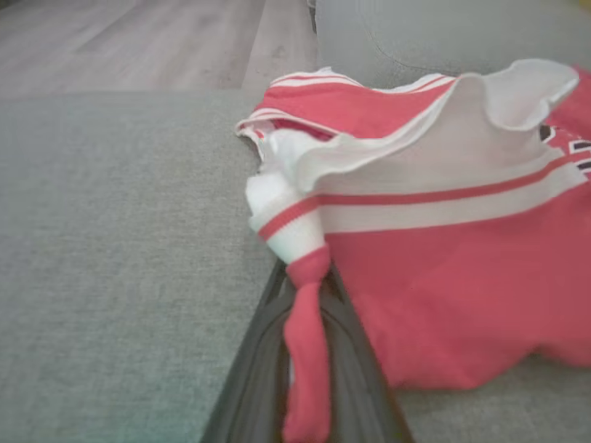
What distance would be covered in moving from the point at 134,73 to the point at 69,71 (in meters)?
0.247

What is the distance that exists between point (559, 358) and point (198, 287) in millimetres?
118

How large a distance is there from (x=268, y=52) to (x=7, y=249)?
135.0 centimetres

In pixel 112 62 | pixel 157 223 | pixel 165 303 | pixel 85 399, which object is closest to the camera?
pixel 85 399

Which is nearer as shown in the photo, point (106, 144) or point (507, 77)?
point (507, 77)

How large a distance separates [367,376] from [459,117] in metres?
0.087

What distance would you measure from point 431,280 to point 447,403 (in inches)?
1.46

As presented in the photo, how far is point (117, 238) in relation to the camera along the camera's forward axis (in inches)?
4.94

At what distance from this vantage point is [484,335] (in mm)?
86

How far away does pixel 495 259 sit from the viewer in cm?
10.3

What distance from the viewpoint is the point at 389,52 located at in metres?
0.415

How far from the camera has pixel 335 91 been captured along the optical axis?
0.216m

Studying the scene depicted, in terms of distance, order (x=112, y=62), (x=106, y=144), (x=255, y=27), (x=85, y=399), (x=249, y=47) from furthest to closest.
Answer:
(x=255, y=27) > (x=249, y=47) > (x=112, y=62) > (x=106, y=144) > (x=85, y=399)

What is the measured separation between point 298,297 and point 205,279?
49mm

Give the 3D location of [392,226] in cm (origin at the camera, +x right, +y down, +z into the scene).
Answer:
(3.5, 0.2, 10.7)

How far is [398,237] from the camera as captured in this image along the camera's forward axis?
106mm

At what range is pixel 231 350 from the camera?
0.094 m

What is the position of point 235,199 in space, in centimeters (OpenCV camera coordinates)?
(-2.8, -1.0, 14.2)

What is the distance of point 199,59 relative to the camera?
1.197 meters

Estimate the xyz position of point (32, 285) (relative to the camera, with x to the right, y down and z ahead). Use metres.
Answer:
(-0.098, 0.024, 0.110)

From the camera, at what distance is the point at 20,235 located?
0.128m

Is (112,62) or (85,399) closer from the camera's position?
(85,399)

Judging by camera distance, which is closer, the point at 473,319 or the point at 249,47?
the point at 473,319
